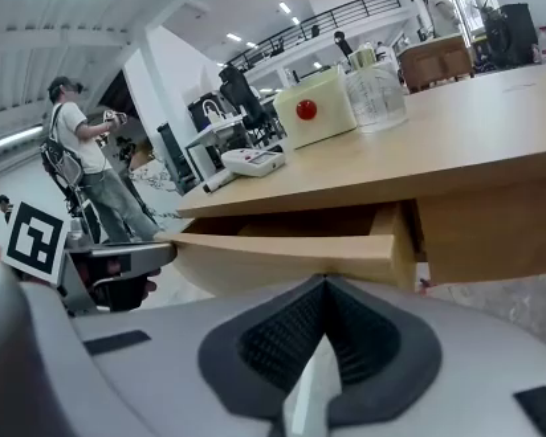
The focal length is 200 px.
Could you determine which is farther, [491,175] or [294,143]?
[294,143]

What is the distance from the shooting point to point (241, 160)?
0.856 ft

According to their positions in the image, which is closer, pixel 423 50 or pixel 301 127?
pixel 301 127

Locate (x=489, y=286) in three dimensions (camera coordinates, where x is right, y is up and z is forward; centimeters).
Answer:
(48.0, -19.9, 29.8)

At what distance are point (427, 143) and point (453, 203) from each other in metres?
0.05

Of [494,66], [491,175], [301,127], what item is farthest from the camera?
[494,66]

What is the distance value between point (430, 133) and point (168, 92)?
9.989ft

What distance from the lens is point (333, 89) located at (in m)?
0.22

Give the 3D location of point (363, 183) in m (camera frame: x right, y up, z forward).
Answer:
(0.051, 0.019, 0.105)

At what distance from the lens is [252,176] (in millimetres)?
267

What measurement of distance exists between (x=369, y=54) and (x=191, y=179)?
129.45 inches

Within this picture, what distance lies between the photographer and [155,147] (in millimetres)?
3015

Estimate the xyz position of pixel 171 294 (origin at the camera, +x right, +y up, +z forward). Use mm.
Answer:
(-560, -425, 1100)

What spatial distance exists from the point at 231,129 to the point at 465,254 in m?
2.33

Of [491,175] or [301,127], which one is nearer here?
[491,175]

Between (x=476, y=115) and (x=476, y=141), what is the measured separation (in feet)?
0.22

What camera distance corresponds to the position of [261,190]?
19.0 centimetres

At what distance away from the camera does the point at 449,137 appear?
92 millimetres

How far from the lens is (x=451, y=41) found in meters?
0.79

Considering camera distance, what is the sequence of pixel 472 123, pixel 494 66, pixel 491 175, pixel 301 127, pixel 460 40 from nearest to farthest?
pixel 491 175 → pixel 472 123 → pixel 301 127 → pixel 460 40 → pixel 494 66

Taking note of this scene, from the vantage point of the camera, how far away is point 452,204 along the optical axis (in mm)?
87

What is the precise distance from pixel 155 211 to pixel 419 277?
107.18 inches

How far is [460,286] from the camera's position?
35.5 cm
